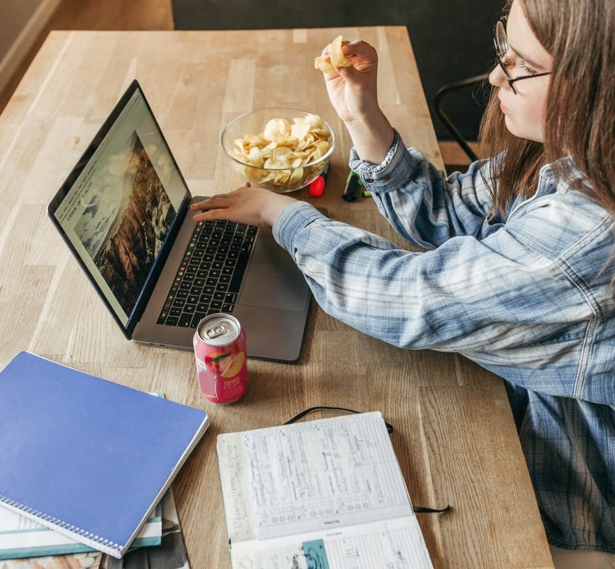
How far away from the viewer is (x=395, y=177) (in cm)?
111

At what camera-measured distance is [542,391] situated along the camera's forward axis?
2.89ft

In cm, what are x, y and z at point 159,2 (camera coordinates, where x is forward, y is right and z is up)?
(388, -94, 178)

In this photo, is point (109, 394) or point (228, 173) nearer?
point (109, 394)

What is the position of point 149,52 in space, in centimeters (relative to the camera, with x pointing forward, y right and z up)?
(163, -42, 62)

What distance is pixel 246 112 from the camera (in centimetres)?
145

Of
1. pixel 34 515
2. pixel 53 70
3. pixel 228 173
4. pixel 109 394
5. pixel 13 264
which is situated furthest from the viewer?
pixel 53 70

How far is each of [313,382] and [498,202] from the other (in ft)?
1.51

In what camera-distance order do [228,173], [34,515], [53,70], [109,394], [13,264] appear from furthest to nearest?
[53,70], [228,173], [13,264], [109,394], [34,515]

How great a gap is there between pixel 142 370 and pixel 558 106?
0.67 meters

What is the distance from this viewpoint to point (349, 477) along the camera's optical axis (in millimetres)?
771

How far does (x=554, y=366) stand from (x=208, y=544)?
1.69ft

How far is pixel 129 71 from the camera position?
5.13 feet

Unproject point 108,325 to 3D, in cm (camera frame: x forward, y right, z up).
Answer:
(97, -31, -7)

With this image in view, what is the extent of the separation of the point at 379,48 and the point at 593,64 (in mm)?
1078

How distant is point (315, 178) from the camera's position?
48.8 inches

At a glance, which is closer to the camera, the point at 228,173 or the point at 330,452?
the point at 330,452

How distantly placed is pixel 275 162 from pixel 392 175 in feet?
0.79

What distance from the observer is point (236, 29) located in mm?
2568

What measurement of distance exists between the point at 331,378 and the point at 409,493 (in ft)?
0.66

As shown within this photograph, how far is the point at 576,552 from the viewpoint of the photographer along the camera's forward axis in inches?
35.3

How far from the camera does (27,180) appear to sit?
4.03 ft

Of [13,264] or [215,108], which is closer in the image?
[13,264]
